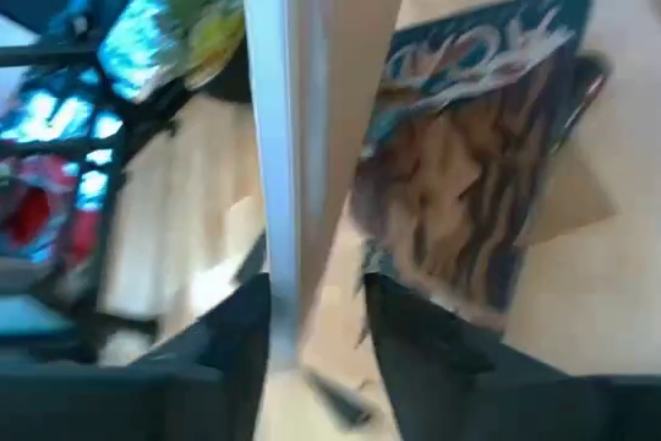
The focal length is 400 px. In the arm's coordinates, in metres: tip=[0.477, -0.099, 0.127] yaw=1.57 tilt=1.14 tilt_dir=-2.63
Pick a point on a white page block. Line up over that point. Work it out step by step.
White page block: pixel (283, 221)
Where the gripper would land: (479, 354)
Offset right in the picture ≈ 0.014 m, after correcting for the viewing angle (in raw pixels, the point is left of the landing spot)
Offset up in the picture ≈ 0.005 m
Picture right, in the arm's axes = (cos(yaw), sin(yaw)) = (cos(1.57), sin(1.57)) = (0.001, 1.000)
Picture up, in the arm's axes = (-sin(yaw), cos(yaw)) = (-1.000, 0.001)
Move = offset right · picture right + offset up · picture up = 0.014 · (0.001, 1.000) + 0.005 · (-1.000, 0.001) = (-0.005, 0.014) m
Target = tip + move = (0.477, -0.099) + (-0.005, 0.014) = (0.472, -0.085) m
Distance to move = √((-0.005)² + 0.014²) = 0.015 m
Lined up already (within 0.02 m)? 0.015 < 0.02, so yes
